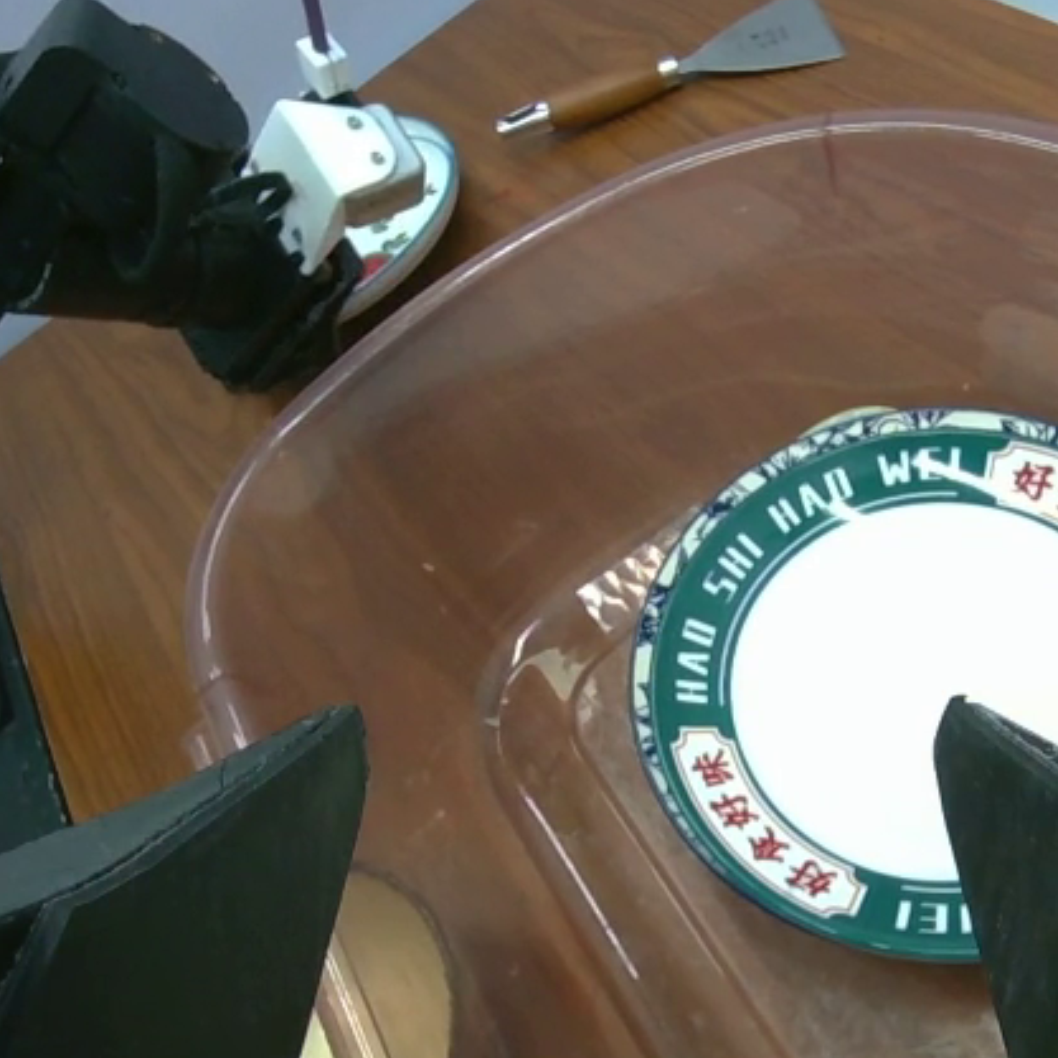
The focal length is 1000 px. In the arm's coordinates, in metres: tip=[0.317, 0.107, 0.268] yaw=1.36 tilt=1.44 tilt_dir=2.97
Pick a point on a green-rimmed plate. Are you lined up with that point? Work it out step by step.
Green-rimmed plate: pixel (909, 561)
Going straight down, the gripper lands at: (866, 1009)
Offset right in the image ≈ 0.039 m
Offset up in the image ≈ 0.151 m
Image right, in the arm's axes = (cos(yaw), sin(yaw)) = (cos(1.36), sin(1.36)) = (0.209, 0.978)
Image up, in the arm's axes = (-sin(yaw), cos(yaw)) = (-0.978, 0.209)
Move = offset right × image right + offset up × image up = 0.039 × (0.209, 0.978) + 0.151 × (-0.978, 0.209) = (-0.140, 0.070) m
Goal = tip + move = (0.317, 0.107) + (-0.140, 0.070) = (0.177, 0.177) m
Length of the move = √((-0.140)² + 0.070²) = 0.157 m
Lined up (within 0.02 m)? 0.157 ≥ 0.02, so no
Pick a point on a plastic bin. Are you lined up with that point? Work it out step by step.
Plastic bin: pixel (430, 551)
Going straight down, the gripper lands at: (866, 1009)
Offset right in the image ≈ -0.154 m
Offset up in the image ≈ 0.179 m
Image right, in the arm's axes = (cos(yaw), sin(yaw)) = (cos(1.36), sin(1.36)) = (0.209, 0.978)
Image up, in the arm's axes = (-sin(yaw), cos(yaw)) = (-0.978, 0.209)
Move = offset right × image right + offset up × image up = -0.154 × (0.209, 0.978) + 0.179 × (-0.978, 0.209) = (-0.207, -0.113) m
Goal = tip + move = (0.317, 0.107) + (-0.207, -0.113) = (0.110, -0.006) m
Length of the move = √((-0.207)² + (-0.113)²) = 0.236 m
Lined up (within 0.02 m)? 0.236 ≥ 0.02, so no
